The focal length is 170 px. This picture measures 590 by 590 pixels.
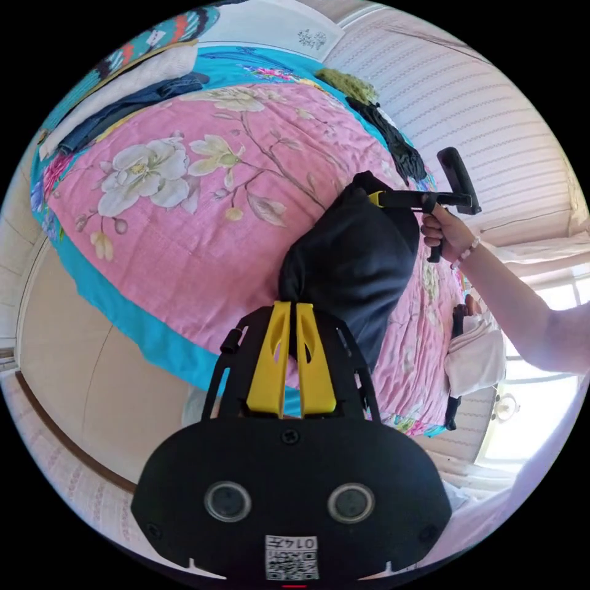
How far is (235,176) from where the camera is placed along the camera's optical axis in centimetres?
22.6

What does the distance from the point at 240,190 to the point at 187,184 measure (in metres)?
0.085

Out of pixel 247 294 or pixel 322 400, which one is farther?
pixel 247 294

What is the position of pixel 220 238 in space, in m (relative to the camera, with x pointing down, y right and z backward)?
(-0.088, -0.109, -0.219)

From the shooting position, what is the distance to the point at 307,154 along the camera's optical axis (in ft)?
1.027

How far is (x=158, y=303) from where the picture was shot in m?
0.187

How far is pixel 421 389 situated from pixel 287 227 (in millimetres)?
703

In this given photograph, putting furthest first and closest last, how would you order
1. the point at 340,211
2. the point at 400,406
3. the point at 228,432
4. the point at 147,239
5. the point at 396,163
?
the point at 396,163 > the point at 400,406 > the point at 340,211 > the point at 147,239 > the point at 228,432

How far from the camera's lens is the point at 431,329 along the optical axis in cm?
56.5

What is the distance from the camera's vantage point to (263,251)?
249 mm

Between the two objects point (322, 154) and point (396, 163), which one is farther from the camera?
point (396, 163)

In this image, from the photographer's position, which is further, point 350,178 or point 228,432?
point 350,178

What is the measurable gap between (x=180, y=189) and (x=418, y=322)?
0.703 meters

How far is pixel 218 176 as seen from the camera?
0.211 meters

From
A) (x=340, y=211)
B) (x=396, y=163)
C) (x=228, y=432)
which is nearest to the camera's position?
(x=228, y=432)

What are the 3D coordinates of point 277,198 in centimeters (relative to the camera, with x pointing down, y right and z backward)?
(-17.4, -3.4, -26.2)

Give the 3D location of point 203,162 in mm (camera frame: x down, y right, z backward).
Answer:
(-219, -149, -196)

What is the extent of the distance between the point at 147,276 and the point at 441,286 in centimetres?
106.2

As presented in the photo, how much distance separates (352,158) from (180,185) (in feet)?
1.607

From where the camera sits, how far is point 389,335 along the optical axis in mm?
410

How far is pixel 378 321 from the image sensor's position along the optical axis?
33.6 cm

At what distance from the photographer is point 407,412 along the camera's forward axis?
0.464 meters

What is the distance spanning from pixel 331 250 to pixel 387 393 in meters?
0.403
